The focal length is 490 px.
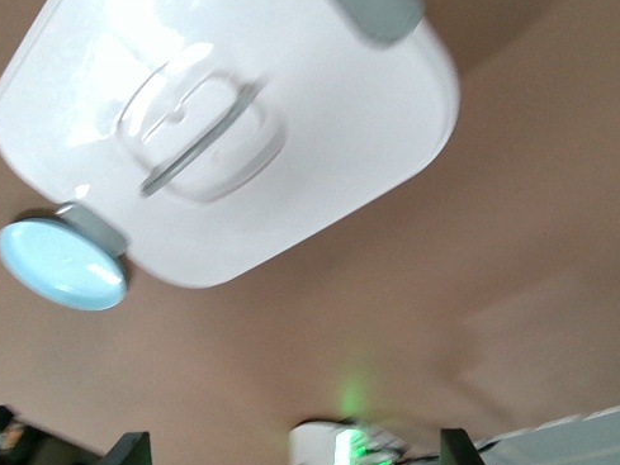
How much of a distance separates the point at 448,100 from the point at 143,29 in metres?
0.19

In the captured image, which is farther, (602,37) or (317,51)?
(602,37)

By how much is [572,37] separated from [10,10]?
0.51m

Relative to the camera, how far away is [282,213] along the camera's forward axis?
0.40 metres

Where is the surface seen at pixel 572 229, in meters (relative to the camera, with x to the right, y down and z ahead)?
(0.293, -0.003, 0.536)

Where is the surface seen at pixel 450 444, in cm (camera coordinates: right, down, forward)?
(4.0, 6.0, 13.3)

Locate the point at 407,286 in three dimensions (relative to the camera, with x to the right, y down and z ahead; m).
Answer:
(0.130, 0.073, 0.647)

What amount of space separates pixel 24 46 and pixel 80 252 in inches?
16.60

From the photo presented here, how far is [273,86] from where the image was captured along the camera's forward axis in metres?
0.32

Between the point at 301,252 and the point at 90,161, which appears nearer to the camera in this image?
the point at 90,161

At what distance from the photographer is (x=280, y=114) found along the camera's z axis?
0.34 metres

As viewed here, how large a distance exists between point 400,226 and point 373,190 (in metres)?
0.22

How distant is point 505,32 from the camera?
41.7 cm

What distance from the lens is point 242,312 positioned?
0.75 metres

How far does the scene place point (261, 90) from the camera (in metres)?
0.33

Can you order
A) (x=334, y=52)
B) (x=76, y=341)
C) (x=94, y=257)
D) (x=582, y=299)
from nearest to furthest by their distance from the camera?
(x=334, y=52)
(x=582, y=299)
(x=94, y=257)
(x=76, y=341)

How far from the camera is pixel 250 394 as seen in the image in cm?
92.3

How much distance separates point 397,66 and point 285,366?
63.7cm

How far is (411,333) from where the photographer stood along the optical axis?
711 millimetres

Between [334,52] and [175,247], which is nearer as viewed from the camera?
[334,52]

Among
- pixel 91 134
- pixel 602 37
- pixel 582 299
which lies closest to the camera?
pixel 91 134

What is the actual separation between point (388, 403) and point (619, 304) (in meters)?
0.42

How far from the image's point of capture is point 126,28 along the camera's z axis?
31.5 cm
